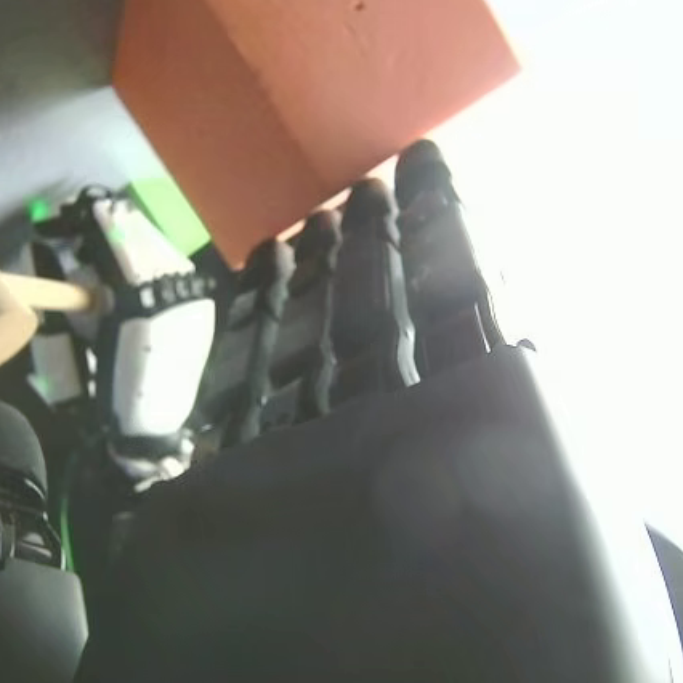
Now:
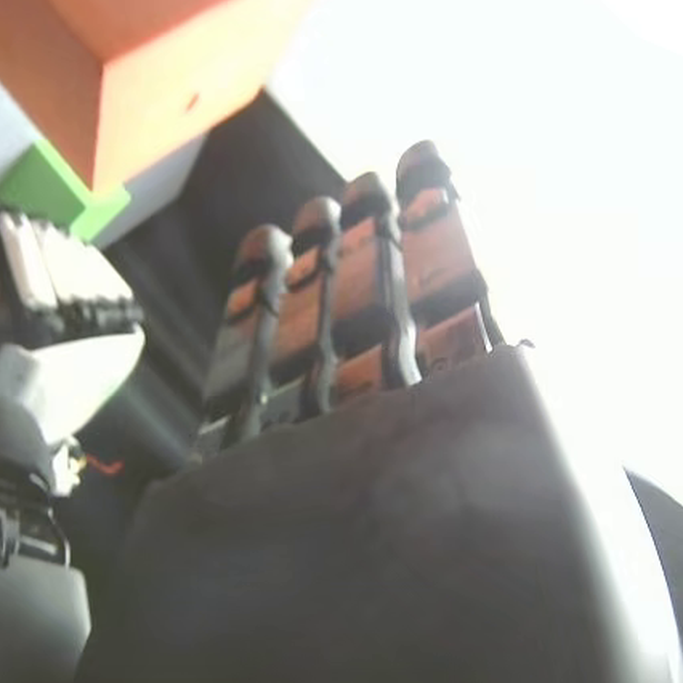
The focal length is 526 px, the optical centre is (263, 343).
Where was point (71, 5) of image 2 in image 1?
[307, 133]
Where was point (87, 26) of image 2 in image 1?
[320, 155]
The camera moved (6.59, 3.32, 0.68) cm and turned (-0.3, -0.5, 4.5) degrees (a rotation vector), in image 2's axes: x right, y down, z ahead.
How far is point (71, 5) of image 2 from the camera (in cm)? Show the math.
Match in image 1: (307, 133)
Lens distortion: small
Corrected for the turn = (307, 133) rotated by (0.3, 0.5, -4.5) degrees = (295, 127)
Parallax in x = 295 - 71 = 224 px
Pixels from centre = 295 - 263 = 32 px
Depth = (focal length · move right - pixels from centre · move ahead) / parallax = (526 · 6.59 - 32 · 0.68) / 224 = (3466.34 - 21.76) / 224 = 3444.58 / 224 = 15.4 cm
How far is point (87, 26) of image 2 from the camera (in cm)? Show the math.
Match in image 1: (320, 155)
Lens distortion: small
Corrected for the turn = (320, 155) rotated by (0.3, 0.5, -4.5) degrees = (310, 148)
Parallax in x = 310 - 87 = 223 px
Pixels from centre = 310 - 263 = 47 px
Depth = (focal length · move right - pixels from centre · move ahead) / parallax = (526 · 6.59 - 47 · 0.68) / 223 = (3466.34 - 31.96) / 223 = 3434.38 / 223 = 15.4 cm
